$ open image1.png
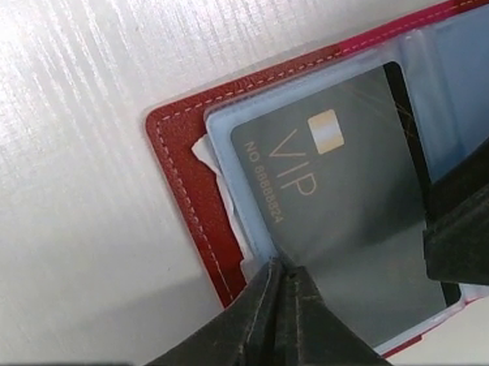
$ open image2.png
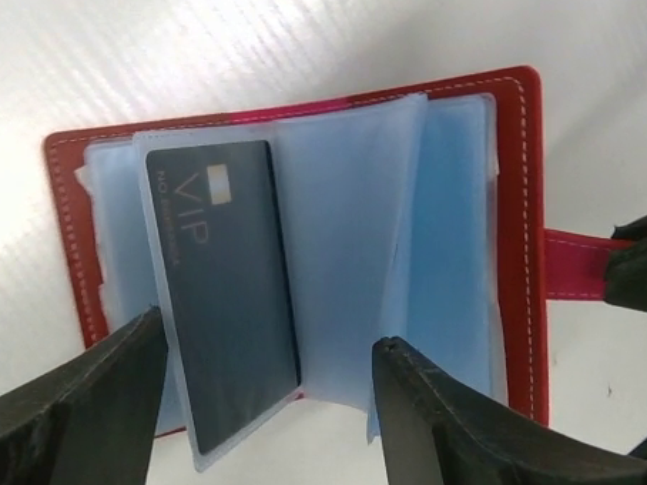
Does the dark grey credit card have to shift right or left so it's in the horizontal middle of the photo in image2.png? right
